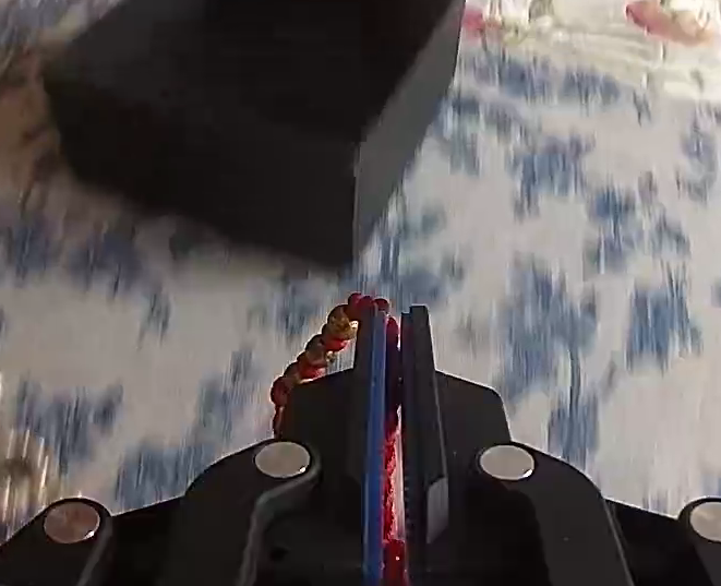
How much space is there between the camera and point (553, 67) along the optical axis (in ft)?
1.044

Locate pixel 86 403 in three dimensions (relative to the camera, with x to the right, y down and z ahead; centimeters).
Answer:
(-8.6, 3.8, 20.1)

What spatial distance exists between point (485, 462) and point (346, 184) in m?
0.128

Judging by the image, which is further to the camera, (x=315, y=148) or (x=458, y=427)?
(x=315, y=148)

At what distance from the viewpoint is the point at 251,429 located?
0.200 m

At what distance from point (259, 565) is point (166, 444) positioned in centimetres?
13.3

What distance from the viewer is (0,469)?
16.9 centimetres

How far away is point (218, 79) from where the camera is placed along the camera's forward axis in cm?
29.1

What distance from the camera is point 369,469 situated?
85 millimetres

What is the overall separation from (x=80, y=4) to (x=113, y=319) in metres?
0.231

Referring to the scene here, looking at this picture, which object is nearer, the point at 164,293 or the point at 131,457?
the point at 131,457

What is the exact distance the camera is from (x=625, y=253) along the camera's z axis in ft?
0.804

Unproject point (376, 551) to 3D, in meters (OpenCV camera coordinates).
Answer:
(0.002, 0.031, 0.077)

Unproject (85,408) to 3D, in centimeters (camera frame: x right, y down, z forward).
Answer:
(-8.7, 3.9, 20.0)

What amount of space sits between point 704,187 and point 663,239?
44 millimetres

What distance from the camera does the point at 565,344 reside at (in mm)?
221

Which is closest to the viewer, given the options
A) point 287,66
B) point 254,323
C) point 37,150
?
point 254,323

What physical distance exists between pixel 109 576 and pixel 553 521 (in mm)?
51

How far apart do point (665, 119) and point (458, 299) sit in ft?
0.517

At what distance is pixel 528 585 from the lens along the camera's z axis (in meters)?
0.070

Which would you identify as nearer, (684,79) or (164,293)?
(164,293)

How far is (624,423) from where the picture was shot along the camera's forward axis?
202 mm

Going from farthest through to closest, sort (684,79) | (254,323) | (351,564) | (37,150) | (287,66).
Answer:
(684,79) → (287,66) → (37,150) → (254,323) → (351,564)
